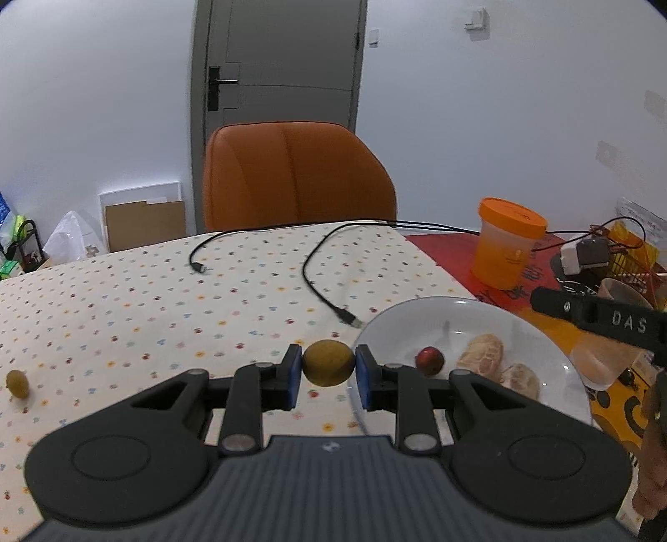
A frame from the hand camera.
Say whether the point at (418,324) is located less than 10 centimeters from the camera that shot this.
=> no
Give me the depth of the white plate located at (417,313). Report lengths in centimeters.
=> 27.0 centimeters or so.
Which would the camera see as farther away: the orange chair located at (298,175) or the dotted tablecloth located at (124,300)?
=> The orange chair is farther.
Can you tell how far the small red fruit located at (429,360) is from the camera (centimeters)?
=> 23.0 centimeters, roughly.
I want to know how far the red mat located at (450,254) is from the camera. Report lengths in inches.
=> 18.1 inches.
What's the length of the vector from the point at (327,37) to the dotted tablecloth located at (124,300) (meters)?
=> About 1.622 meters apart.
